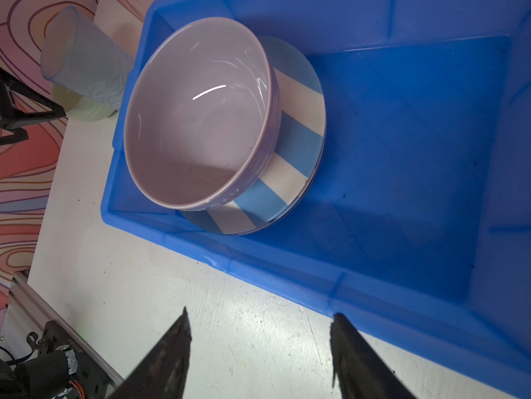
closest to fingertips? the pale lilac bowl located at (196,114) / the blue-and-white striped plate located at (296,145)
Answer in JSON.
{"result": "blue-and-white striped plate"}

